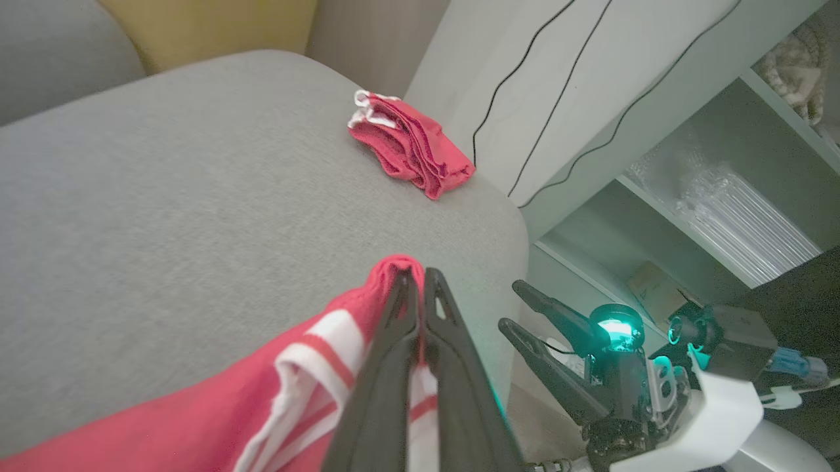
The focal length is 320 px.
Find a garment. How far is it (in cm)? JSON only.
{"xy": [421, 159], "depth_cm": 38.7}
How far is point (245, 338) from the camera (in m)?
0.217
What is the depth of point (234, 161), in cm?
30.0
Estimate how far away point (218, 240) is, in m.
0.247
